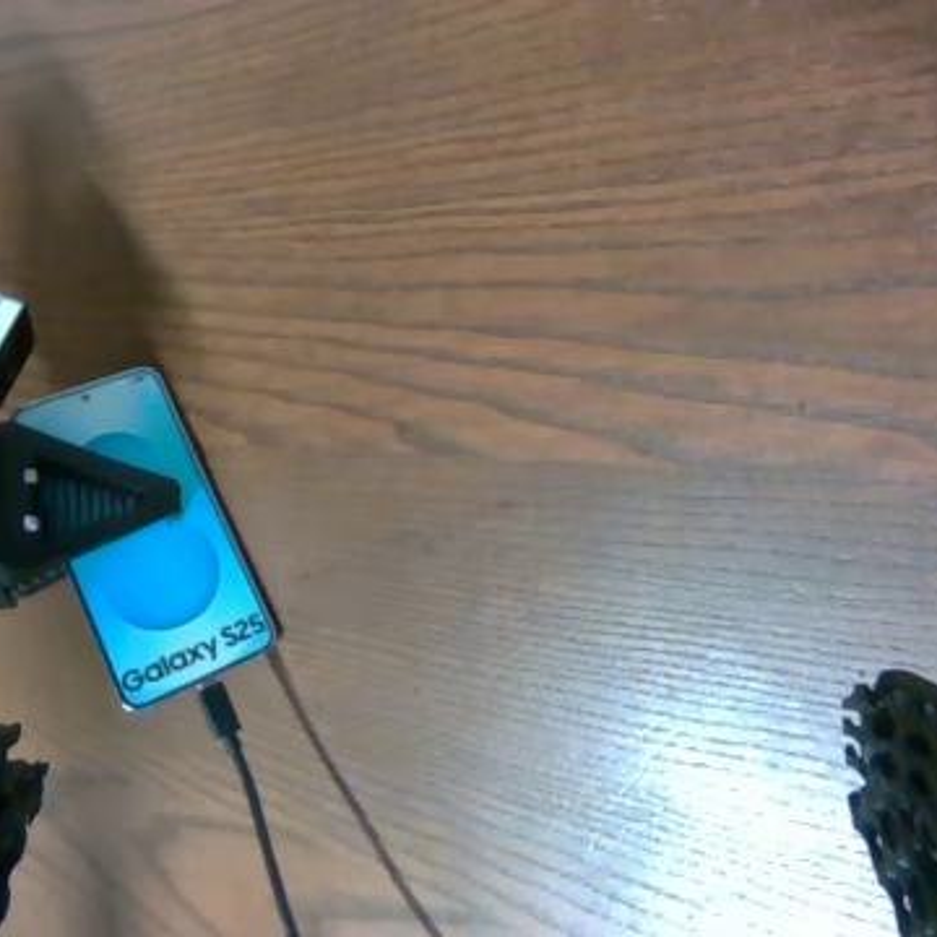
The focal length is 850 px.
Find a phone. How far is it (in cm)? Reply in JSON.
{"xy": [167, 584], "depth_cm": 36.9}
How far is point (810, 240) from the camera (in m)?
0.244
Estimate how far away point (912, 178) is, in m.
0.229
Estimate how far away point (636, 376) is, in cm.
27.6
